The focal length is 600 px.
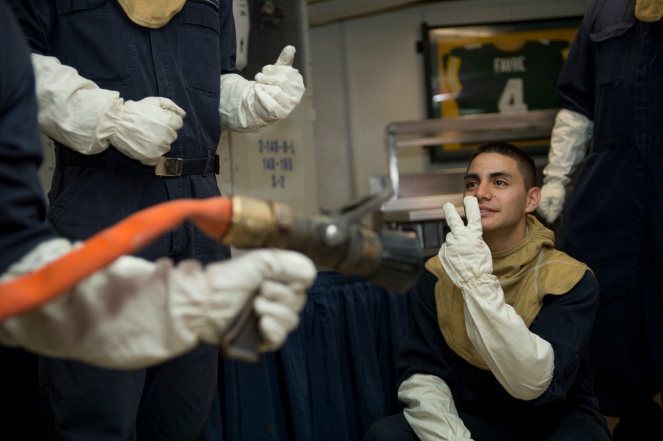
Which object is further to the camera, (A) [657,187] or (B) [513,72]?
(B) [513,72]

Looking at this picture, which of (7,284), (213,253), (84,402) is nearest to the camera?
(7,284)

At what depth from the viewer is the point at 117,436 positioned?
1165mm

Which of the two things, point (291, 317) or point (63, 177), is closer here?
point (291, 317)

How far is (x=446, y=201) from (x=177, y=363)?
6.15 ft

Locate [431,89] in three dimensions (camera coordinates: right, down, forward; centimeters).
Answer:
(61, -80, 369)

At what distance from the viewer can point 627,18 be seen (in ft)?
6.12

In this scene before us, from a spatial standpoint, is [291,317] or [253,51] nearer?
[291,317]

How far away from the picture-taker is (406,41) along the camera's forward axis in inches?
149

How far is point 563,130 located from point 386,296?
33.7 inches

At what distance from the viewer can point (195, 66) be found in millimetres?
1350

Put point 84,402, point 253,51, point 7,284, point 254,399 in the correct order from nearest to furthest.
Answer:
1. point 7,284
2. point 84,402
3. point 254,399
4. point 253,51

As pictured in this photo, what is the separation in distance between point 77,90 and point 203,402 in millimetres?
707

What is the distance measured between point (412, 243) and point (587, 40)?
60.6 inches

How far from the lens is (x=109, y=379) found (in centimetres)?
114

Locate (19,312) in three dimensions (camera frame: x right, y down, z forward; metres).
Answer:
(-0.33, 0.10, 0.63)

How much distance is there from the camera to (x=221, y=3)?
4.87 feet

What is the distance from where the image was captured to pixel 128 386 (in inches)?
46.1

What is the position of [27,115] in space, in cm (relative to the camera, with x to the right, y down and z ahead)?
(-38, -13, 76)

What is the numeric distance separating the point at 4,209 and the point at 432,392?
3.53ft

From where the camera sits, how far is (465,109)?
368cm

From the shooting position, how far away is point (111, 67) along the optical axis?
1240mm

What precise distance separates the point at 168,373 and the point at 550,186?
1.43 metres
